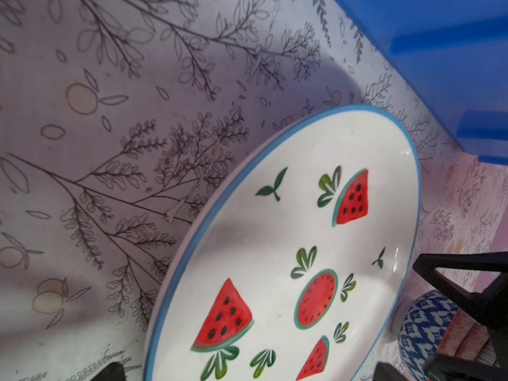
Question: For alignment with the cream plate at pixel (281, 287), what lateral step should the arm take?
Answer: right by 18 millimetres

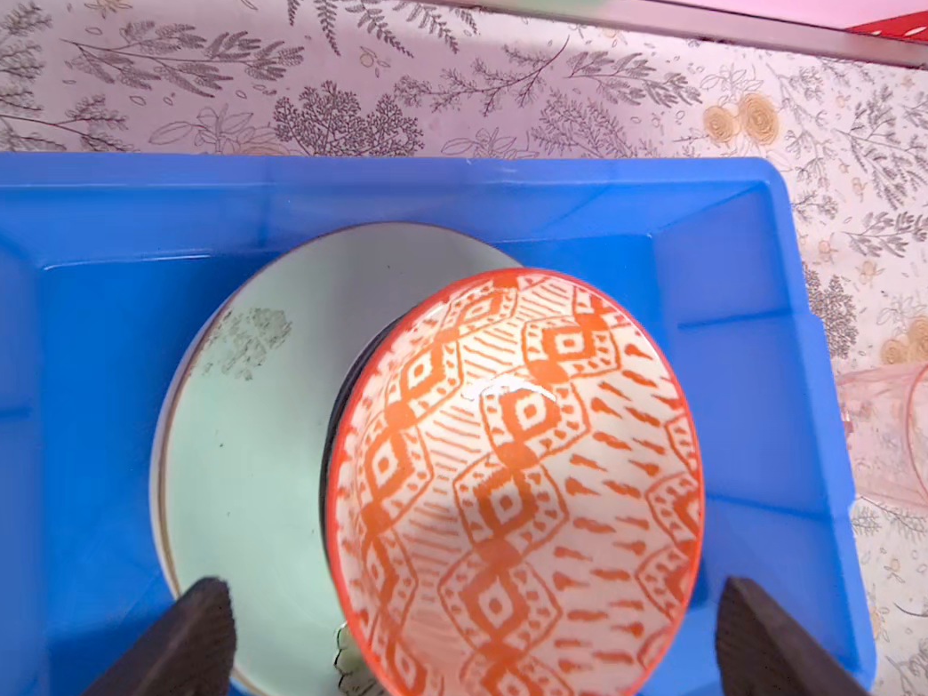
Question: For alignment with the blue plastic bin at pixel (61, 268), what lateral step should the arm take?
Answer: left by 182 millimetres

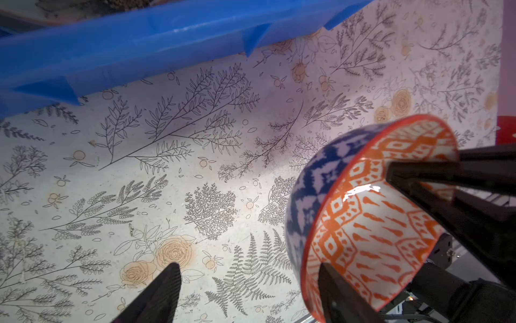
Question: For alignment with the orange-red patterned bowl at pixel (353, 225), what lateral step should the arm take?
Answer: right by 88 millimetres

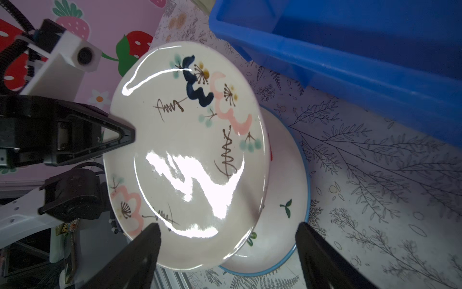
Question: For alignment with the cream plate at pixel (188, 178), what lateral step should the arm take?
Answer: left by 39 millimetres

